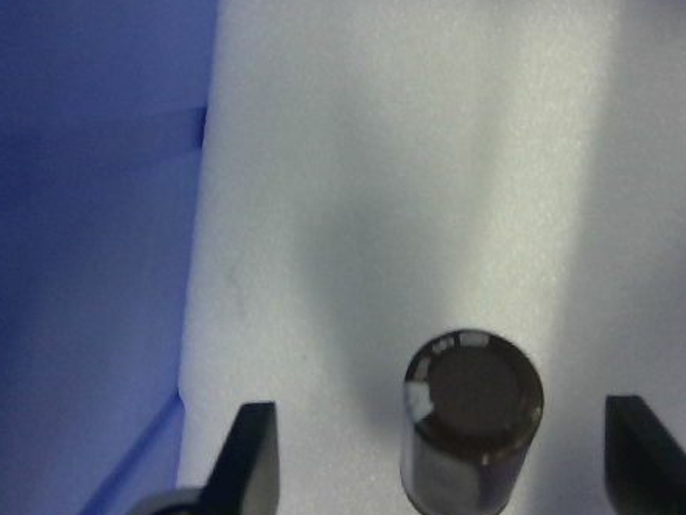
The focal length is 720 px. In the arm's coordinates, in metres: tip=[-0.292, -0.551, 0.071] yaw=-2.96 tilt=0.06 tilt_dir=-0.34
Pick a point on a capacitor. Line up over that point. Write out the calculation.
Capacitor: pixel (472, 389)
Spot straight below the gripper: (438, 429)
Error right in the picture ≈ 0.008 m
Error up in the picture ≈ 0.009 m
Picture right, in the arm's axes = (cos(yaw), sin(yaw)) = (cos(-2.96), sin(-2.96)) = (-0.984, -0.181)
Picture up, in the arm's axes = (-sin(yaw), cos(yaw)) = (0.181, -0.984)
Move = error right × picture right + error up × picture up = 0.008 × (-0.984, -0.181) + 0.009 × (0.181, -0.984) = (-0.006, -0.010) m
Goal = tip + move = (-0.292, -0.551) + (-0.006, -0.010) = (-0.298, -0.561) m
Distance to move = √((-0.006)² + (-0.010)²) = 0.012 m
Already lined up (within 0.02 m)? 0.012 < 0.02, so yes
